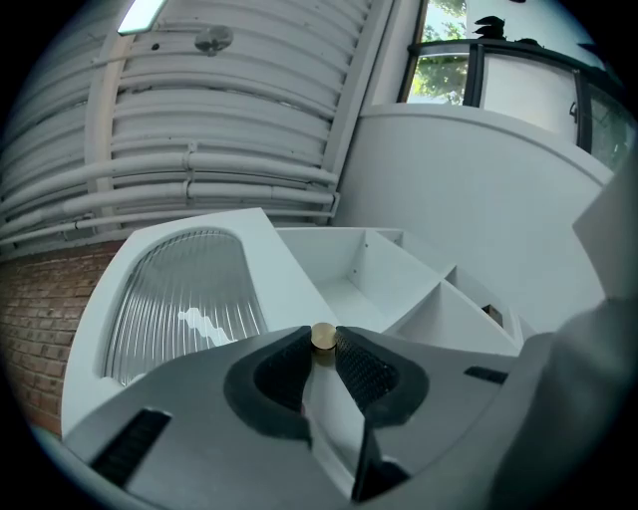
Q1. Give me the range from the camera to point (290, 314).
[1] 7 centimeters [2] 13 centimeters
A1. [2]

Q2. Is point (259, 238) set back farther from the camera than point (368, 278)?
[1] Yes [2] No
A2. [2]

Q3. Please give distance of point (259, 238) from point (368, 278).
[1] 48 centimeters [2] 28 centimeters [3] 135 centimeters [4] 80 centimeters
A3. [1]

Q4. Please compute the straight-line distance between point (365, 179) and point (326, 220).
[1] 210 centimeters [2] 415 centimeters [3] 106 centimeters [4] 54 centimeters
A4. [4]

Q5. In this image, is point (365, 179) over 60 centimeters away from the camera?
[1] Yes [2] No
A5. [1]

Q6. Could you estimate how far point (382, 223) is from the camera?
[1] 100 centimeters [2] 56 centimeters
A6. [1]

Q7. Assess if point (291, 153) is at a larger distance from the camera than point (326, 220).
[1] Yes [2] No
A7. [2]

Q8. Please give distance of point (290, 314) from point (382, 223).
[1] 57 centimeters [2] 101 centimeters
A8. [2]

